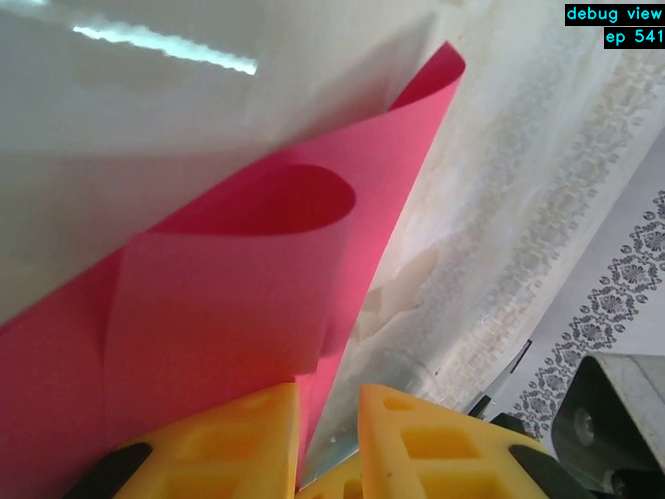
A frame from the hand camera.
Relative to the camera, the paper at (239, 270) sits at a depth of 2.4 inches.
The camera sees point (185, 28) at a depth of 1.6 inches.
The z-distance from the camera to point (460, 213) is 5.0 inches.
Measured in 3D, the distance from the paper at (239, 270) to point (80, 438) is 1.2 inches.
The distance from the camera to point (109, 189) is 1.7 inches.
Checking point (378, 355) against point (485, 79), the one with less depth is point (485, 79).
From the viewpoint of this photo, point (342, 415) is 5.6 inches away.
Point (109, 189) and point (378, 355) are 4.4 inches apart.
